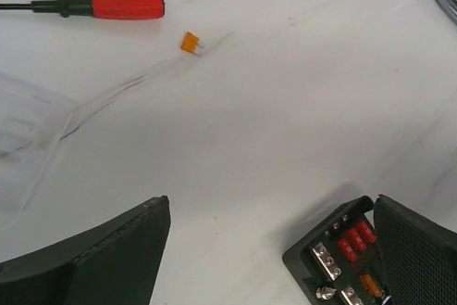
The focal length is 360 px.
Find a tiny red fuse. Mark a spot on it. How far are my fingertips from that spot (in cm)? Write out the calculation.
Where the fingertips would meet: pixel (255, 200), depth ≈ 15.0 cm
Tiny red fuse: pixel (343, 246), depth ≈ 28.6 cm
Forward = object depth − fingertip depth = 28.6 − 15.0 = 13.6 cm
Right of the fingertips ≈ 6.4 cm
Down from the fingertips ≈ 5.2 cm
Total distance = √(forward² + right² + down²) = √(13.6² + 6.4² + 5.2²) = 15.9 cm
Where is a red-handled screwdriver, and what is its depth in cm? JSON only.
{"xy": [109, 5], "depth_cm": 28.6}
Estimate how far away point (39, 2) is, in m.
0.273
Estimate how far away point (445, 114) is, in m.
0.439
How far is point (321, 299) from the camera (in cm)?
28.2
